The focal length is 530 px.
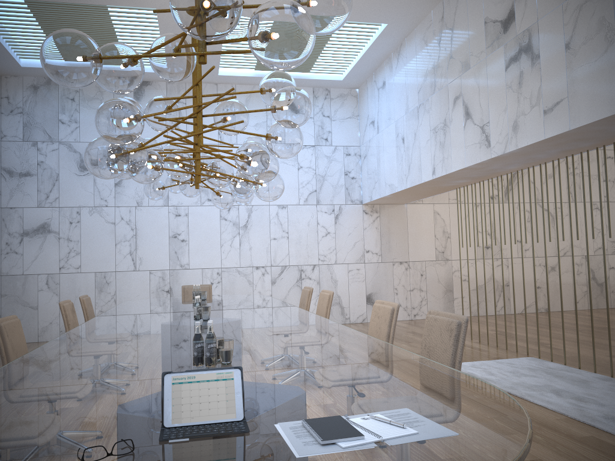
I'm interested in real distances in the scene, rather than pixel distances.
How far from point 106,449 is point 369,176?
980 cm

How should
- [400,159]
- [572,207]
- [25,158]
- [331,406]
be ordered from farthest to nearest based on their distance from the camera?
1. [572,207]
2. [25,158]
3. [400,159]
4. [331,406]

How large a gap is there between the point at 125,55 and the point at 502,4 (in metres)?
5.05

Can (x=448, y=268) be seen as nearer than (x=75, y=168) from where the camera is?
No

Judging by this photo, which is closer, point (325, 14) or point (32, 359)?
point (325, 14)

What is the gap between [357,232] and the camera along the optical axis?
1127cm

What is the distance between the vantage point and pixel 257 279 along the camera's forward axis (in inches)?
424

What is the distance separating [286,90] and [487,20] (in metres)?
4.09

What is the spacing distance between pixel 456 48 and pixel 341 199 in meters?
4.58

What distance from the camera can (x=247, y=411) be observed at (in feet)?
5.79

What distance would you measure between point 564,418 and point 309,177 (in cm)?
761

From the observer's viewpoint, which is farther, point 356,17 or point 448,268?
point 448,268

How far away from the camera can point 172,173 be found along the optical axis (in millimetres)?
5033

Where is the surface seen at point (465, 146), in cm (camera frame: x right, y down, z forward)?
(210, -112, 705)

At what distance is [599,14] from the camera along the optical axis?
4728 millimetres

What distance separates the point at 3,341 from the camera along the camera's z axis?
3628mm

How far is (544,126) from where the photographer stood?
18.0ft

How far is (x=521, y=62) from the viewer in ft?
19.2

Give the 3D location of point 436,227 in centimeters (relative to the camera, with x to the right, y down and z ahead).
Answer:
(283, -6, 1166)

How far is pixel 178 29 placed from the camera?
27.2ft

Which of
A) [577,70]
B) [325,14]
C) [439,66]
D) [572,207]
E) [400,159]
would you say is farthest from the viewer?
[572,207]

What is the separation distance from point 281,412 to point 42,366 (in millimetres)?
1594

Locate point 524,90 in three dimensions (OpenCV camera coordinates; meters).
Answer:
(2.36, -1.52, 5.80)
